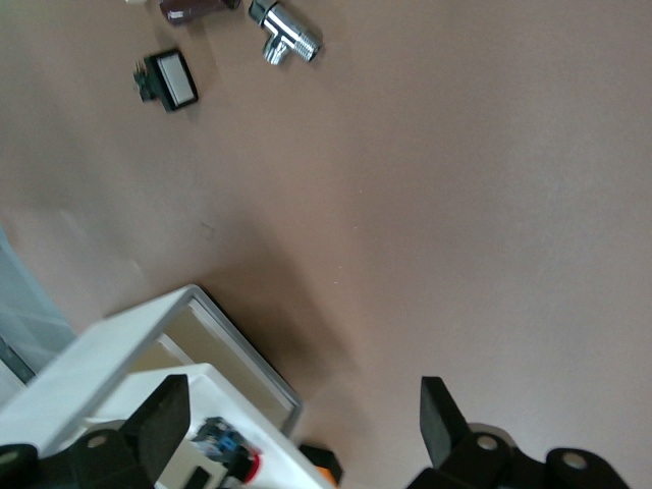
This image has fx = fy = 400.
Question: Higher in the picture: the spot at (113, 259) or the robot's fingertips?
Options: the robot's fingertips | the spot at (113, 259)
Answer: the spot at (113, 259)

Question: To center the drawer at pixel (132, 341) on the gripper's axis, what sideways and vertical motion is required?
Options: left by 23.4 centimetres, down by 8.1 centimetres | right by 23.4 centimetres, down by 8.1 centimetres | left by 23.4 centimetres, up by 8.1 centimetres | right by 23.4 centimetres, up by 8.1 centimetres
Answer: left by 23.4 centimetres, down by 8.1 centimetres

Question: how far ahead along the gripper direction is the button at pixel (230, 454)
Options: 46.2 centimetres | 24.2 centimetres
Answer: 24.2 centimetres

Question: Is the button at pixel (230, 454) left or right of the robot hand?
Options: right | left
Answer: left

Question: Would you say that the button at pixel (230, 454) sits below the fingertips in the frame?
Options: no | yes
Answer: yes

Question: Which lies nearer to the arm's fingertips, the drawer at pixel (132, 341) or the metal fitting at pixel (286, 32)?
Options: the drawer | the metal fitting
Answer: the metal fitting

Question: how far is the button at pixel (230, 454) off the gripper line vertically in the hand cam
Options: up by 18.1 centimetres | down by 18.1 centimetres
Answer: down by 18.1 centimetres

